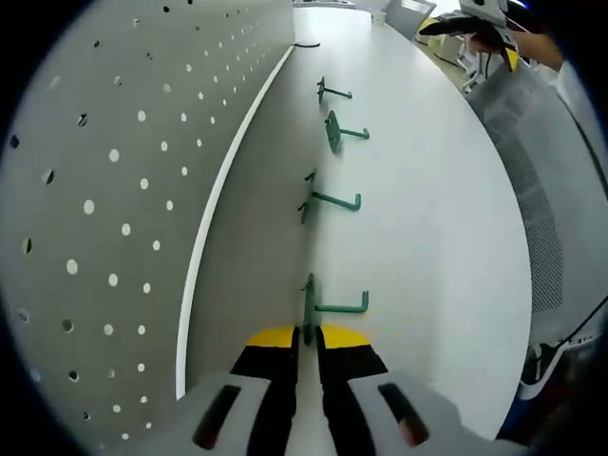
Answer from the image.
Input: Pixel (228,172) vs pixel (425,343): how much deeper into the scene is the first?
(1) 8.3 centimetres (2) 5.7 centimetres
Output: (2)
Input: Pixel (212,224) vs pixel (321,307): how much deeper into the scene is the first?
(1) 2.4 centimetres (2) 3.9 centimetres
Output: (1)
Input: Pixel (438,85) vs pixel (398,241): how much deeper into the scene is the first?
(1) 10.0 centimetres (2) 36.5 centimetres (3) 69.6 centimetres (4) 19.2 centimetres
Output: (1)
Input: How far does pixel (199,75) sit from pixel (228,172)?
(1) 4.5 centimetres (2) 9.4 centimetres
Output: (2)
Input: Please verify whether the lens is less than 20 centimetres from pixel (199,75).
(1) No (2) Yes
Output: (2)
